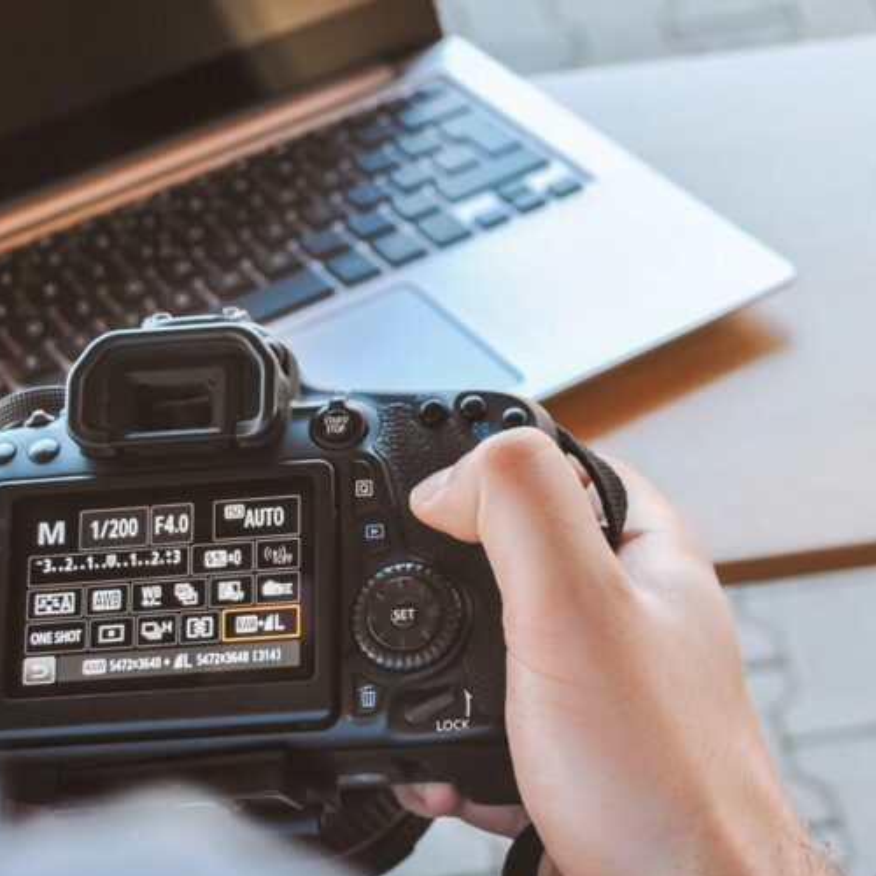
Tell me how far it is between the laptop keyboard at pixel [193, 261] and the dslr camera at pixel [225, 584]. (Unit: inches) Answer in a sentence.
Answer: A straight line from the laptop keyboard at pixel [193, 261] to the dslr camera at pixel [225, 584] would be 6.7 inches long.
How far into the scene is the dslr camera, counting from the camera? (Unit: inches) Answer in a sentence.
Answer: From the lens, the dslr camera is about 26.6 inches away.
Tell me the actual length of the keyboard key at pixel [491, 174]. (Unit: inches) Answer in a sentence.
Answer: Based on the photo, the length of the keyboard key at pixel [491, 174] is estimated at 1.4 inches.
